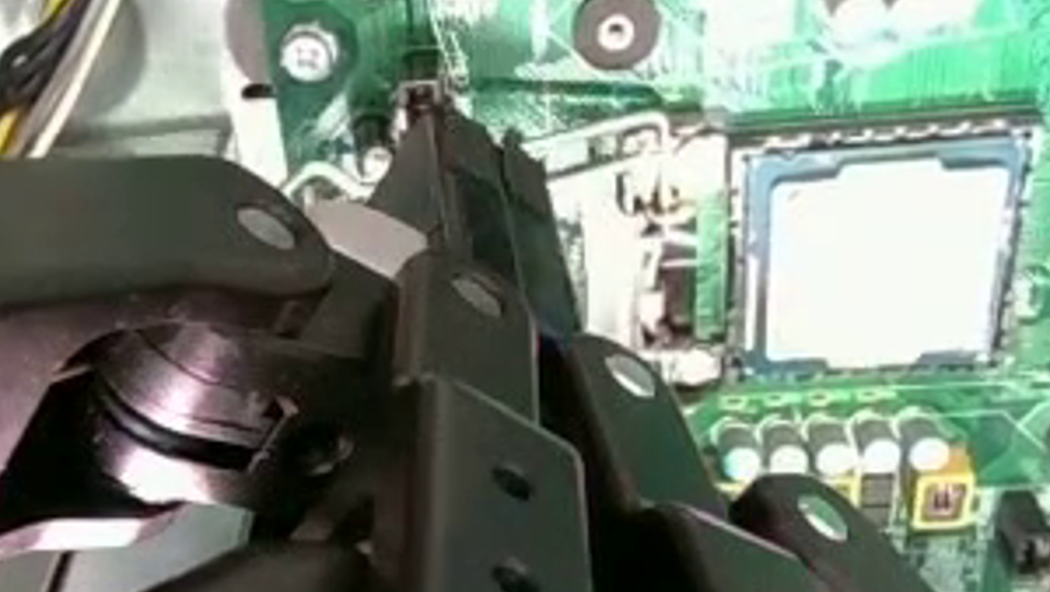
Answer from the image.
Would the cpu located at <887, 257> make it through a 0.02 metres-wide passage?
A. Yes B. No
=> B
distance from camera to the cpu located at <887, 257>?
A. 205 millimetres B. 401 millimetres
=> A
